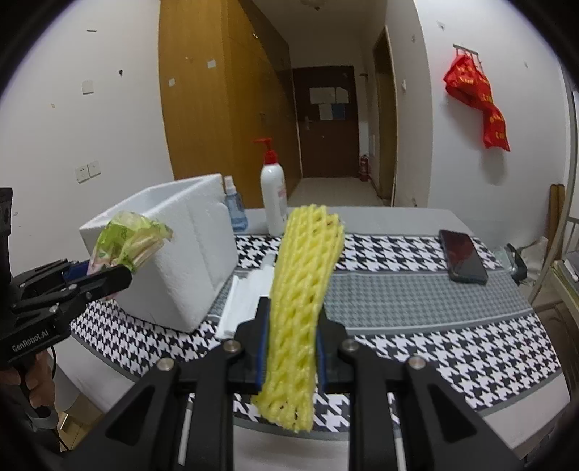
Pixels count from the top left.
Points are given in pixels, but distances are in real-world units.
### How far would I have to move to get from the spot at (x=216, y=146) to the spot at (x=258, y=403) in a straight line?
It comes to 160.0 cm.

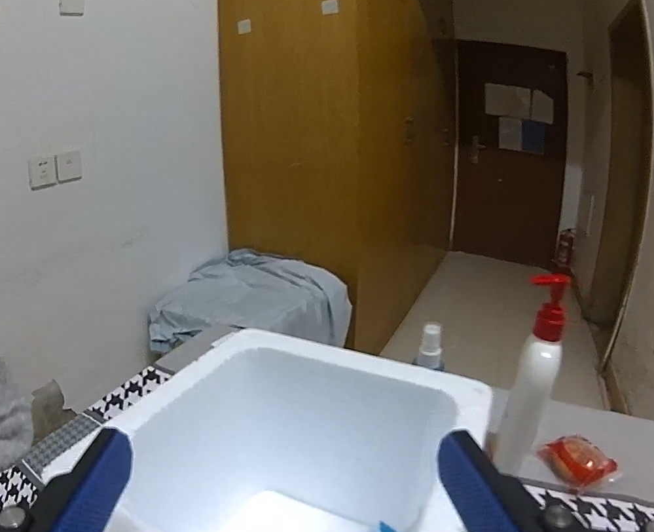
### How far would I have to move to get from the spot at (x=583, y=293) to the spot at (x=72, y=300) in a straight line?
It comes to 311.6 cm.

